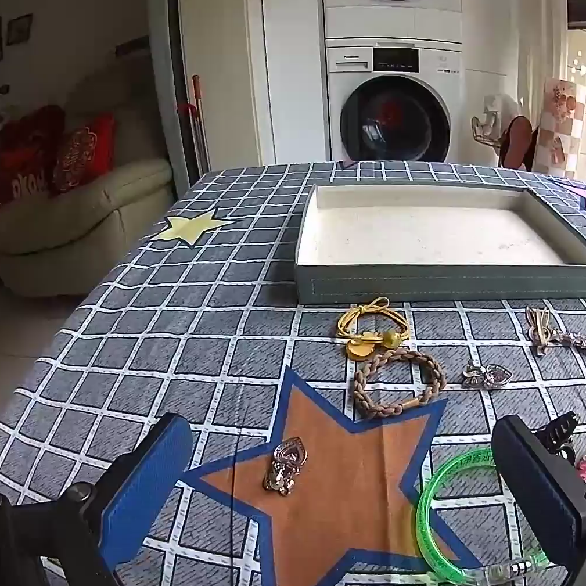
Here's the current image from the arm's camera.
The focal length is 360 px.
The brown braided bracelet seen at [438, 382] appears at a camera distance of 213mm.
